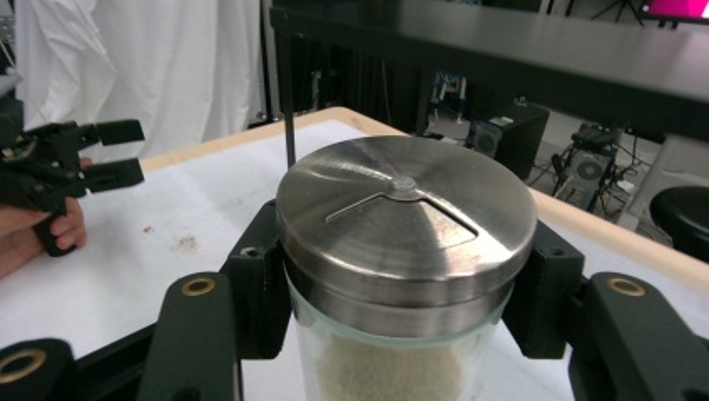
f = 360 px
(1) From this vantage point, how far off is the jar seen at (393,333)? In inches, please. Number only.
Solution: 2.6
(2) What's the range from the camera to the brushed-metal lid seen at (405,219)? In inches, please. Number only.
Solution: 2.9
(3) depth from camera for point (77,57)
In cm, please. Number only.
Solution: 129.7
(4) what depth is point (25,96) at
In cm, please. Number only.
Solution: 127.9
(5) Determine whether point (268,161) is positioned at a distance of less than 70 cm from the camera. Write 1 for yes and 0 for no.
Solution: 1
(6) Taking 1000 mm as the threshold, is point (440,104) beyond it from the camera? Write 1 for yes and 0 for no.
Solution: 1
